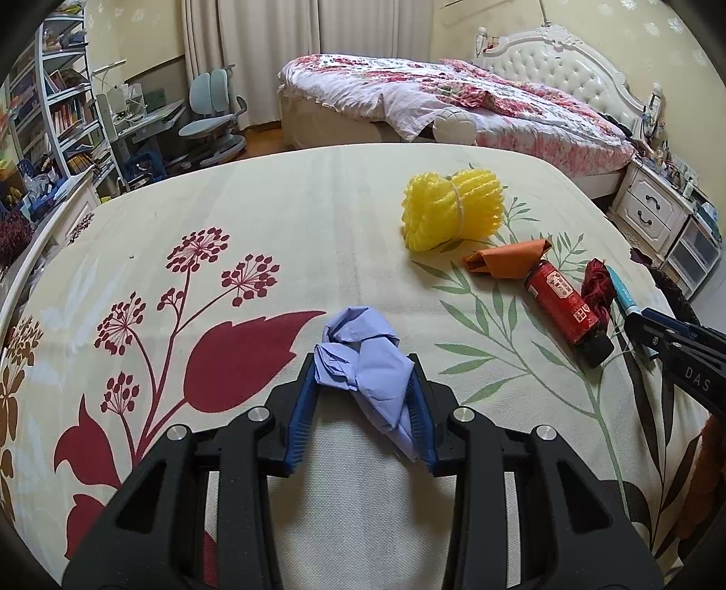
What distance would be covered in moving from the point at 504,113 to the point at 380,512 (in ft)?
2.763

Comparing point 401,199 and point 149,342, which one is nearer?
point 149,342

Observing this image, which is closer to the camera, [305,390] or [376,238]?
[305,390]

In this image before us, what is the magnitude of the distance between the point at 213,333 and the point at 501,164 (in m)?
0.345

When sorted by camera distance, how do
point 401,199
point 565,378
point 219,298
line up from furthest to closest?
point 401,199, point 219,298, point 565,378

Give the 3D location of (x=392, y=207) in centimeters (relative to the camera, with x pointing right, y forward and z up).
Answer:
(2.4, 21.4, 6.9)

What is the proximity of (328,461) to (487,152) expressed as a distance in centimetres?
37.7

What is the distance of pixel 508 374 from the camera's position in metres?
0.123

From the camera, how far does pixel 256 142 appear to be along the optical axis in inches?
81.59

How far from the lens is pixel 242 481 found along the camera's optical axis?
5.0 centimetres

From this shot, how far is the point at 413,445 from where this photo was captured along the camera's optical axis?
94mm

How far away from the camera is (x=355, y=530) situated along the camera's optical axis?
8.0cm

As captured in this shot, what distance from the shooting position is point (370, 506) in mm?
87

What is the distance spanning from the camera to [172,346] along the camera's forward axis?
5.24 inches

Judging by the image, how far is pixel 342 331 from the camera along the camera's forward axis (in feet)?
0.400

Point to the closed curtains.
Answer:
(254, 54)

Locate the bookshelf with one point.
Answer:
[59,113]

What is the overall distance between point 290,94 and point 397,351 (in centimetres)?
175.8

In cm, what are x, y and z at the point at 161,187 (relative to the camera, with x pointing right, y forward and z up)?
(-26.4, 27.7, 14.0)
